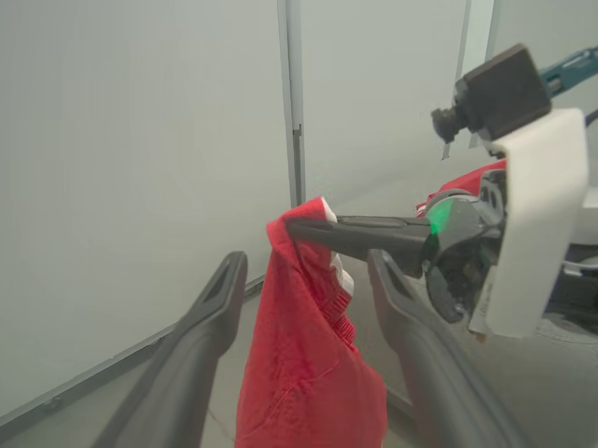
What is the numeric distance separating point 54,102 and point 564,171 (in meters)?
0.659

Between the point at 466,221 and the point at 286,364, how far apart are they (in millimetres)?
128

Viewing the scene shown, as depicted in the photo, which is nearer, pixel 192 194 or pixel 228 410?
pixel 228 410

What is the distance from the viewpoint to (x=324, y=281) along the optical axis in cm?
17.6

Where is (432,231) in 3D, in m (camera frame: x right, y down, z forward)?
(0.069, 0.004, 0.152)

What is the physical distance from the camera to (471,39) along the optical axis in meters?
1.368

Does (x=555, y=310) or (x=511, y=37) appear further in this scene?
(x=511, y=37)

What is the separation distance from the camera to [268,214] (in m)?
0.890

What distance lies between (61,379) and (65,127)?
501 millimetres

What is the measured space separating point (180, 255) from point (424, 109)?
1176 mm

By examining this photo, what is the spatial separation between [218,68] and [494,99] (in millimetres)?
681

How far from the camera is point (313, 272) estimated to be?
174mm

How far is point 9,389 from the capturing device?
549mm

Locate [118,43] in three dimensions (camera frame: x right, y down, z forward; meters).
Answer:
(-0.316, -0.316, 0.543)

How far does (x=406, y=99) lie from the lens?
1.215 m

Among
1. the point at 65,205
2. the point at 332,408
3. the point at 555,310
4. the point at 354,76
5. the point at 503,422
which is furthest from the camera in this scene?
the point at 354,76

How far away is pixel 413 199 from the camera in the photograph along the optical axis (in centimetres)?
70.6

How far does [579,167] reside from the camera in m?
0.093

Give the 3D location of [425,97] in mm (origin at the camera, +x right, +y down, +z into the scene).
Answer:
(551, -553, 1312)

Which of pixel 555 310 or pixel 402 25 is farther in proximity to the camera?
pixel 402 25

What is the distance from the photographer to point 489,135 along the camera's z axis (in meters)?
0.123

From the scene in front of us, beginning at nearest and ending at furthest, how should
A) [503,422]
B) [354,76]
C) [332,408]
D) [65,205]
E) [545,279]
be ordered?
[503,422] < [545,279] < [332,408] < [65,205] < [354,76]

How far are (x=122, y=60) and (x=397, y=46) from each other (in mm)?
916
